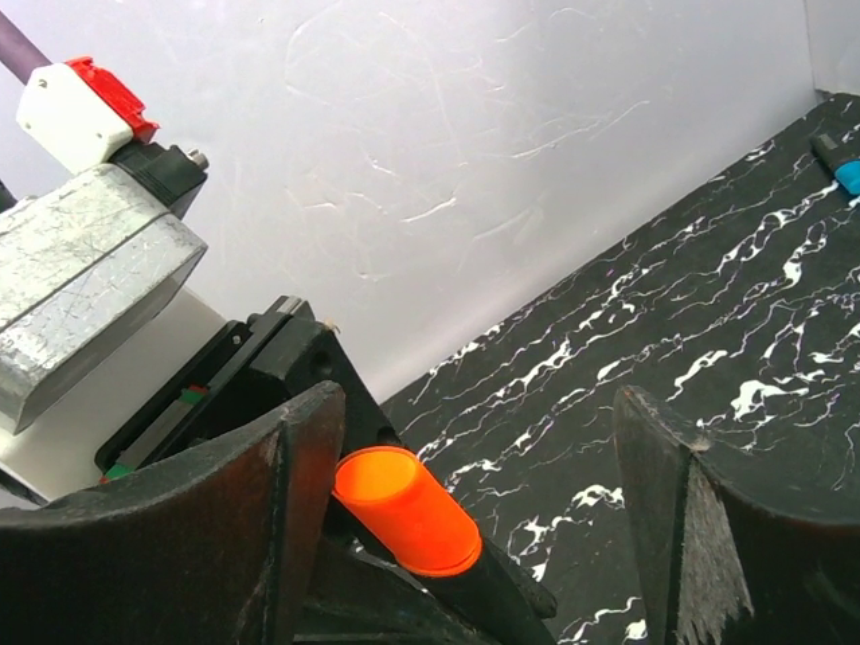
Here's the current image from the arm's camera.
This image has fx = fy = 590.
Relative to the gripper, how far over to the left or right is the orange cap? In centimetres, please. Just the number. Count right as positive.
-2.0
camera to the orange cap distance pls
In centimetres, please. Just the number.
13.9
